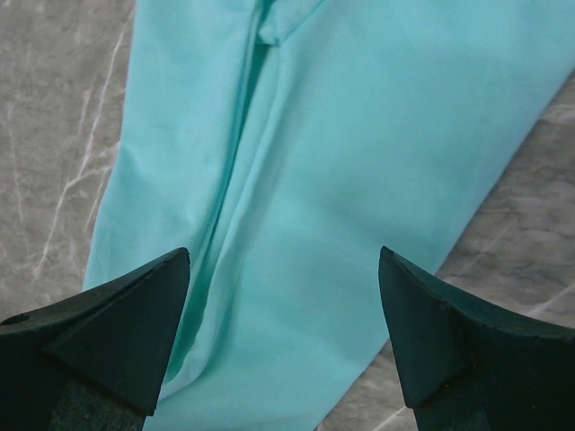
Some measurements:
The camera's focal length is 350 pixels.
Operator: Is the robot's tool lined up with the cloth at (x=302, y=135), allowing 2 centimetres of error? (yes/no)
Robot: yes
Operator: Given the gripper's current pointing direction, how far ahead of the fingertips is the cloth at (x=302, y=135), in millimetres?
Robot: about 81 millimetres
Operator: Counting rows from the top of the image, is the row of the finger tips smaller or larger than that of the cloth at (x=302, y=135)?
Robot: larger
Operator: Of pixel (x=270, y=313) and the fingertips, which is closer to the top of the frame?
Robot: the fingertips
